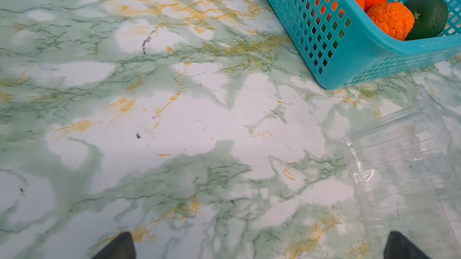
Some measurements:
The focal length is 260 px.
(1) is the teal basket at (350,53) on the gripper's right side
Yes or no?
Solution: yes
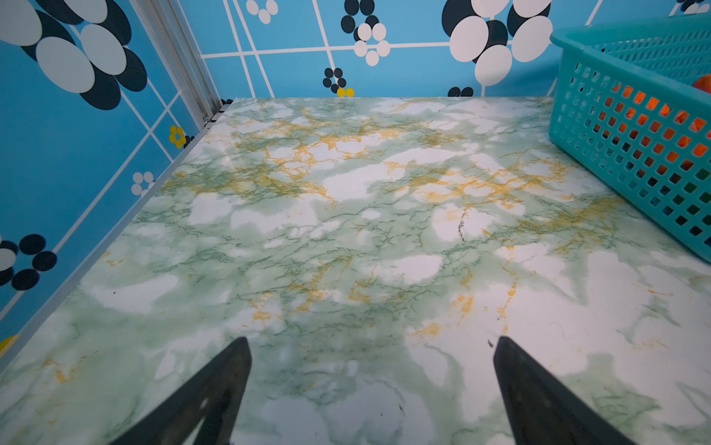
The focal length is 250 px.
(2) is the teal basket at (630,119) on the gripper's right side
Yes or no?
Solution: yes
